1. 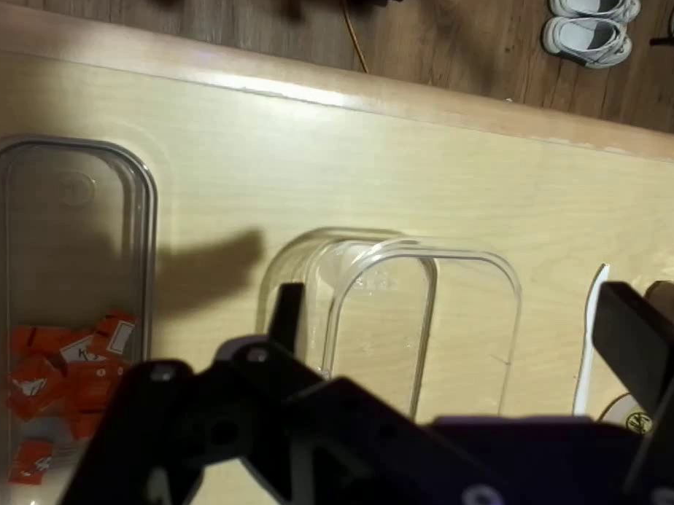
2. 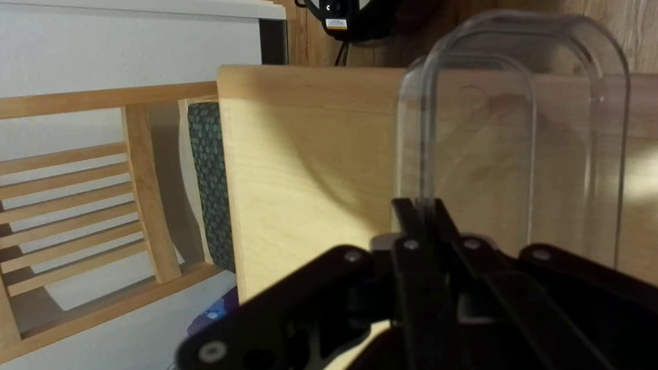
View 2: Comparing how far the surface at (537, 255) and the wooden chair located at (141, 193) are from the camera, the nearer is the surface at (537, 255).
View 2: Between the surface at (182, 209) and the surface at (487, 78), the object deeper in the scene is the surface at (182, 209).
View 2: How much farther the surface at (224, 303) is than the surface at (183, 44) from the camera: 0.226m.
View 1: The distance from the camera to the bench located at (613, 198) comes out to 0.444m.
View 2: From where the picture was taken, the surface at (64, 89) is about 0.843m away.
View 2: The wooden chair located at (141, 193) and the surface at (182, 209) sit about 0.117m from each other.
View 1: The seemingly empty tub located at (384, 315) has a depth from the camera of 0.391m.
